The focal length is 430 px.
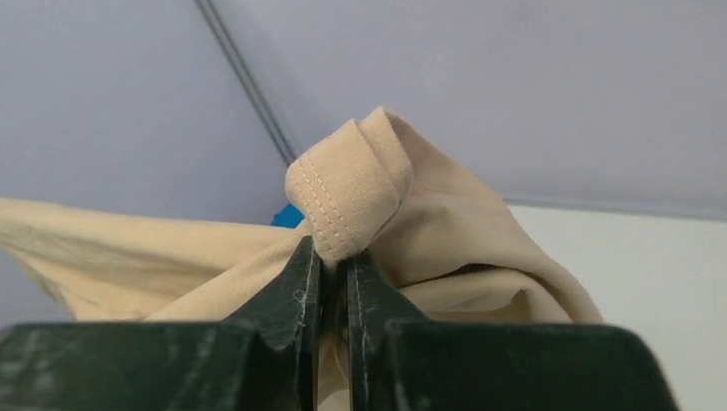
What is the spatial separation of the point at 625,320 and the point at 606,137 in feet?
0.907

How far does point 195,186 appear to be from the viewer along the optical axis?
0.947m

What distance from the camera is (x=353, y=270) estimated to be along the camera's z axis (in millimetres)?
110

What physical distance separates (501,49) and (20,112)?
0.780 metres

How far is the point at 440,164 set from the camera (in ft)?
0.522

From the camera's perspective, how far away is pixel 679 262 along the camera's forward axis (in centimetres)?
63.0

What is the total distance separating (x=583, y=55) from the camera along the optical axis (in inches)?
24.34

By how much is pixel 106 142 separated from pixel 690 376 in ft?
3.145

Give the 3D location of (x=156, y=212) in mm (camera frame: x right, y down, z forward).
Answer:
(-430, 13, 881)

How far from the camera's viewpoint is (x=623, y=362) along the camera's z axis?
3.4cm

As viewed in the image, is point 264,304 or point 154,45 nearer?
point 264,304

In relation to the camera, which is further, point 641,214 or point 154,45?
point 154,45

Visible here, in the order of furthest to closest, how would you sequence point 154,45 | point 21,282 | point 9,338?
point 154,45, point 21,282, point 9,338

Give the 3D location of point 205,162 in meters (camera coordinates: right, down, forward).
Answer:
(-0.358, -0.096, 0.963)

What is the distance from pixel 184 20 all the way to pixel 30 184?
44.4 centimetres

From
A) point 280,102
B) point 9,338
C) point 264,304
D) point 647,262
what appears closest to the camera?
point 9,338

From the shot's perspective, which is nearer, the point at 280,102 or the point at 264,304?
the point at 264,304

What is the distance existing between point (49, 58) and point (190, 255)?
744 mm

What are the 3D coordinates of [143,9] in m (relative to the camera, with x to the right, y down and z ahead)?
(-0.431, -0.384, 0.821)

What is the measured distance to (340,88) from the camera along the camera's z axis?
894 millimetres

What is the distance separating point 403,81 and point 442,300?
2.347ft

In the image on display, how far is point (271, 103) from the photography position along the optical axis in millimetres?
1044

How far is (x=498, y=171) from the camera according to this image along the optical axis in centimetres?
83.9
